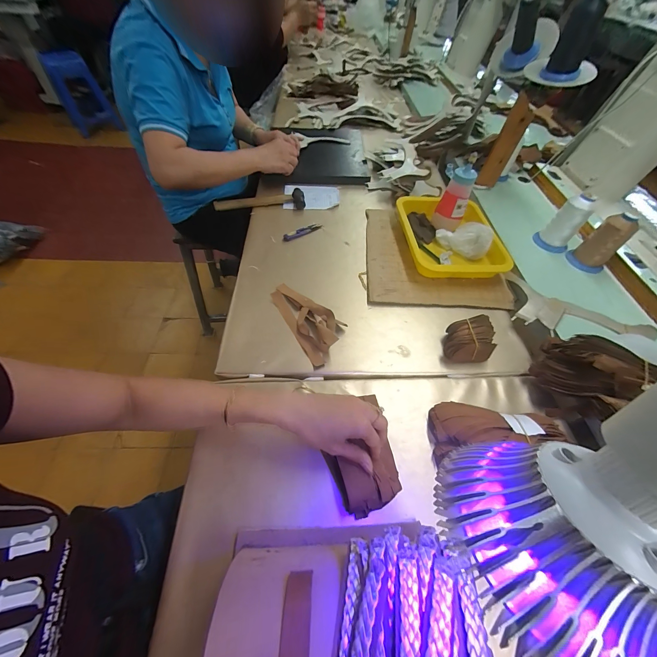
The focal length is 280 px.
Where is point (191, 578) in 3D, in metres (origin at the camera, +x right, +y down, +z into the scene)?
(-0.146, 0.268, 0.298)

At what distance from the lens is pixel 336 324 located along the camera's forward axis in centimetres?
49.4

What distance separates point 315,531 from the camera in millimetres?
314

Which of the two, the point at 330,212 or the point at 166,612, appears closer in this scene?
the point at 166,612

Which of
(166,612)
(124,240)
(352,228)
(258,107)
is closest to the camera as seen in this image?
(166,612)

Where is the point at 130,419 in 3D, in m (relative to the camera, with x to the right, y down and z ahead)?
(-0.239, 0.109, 0.336)

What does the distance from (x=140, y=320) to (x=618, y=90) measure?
175.4cm

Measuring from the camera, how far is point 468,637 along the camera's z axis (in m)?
0.19

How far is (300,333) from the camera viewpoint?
1.565 ft

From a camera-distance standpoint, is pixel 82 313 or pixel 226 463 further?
pixel 82 313

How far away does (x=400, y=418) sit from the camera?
404mm

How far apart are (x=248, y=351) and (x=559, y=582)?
41.7cm

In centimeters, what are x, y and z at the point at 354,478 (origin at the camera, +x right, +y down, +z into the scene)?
(3.2, 17.9, 33.4)

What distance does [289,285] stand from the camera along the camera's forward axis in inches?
21.55

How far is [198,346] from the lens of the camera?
4.165 feet

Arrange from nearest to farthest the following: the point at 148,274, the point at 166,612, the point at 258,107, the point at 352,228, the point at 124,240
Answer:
the point at 166,612, the point at 352,228, the point at 258,107, the point at 148,274, the point at 124,240

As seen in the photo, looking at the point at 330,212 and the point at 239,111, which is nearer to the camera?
the point at 330,212

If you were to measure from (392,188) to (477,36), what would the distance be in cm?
94.8

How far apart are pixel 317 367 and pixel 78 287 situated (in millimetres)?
1560

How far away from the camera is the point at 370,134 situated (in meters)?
0.90

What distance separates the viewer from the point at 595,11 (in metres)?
0.47

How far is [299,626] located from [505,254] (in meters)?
0.63

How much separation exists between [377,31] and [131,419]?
80.78 inches
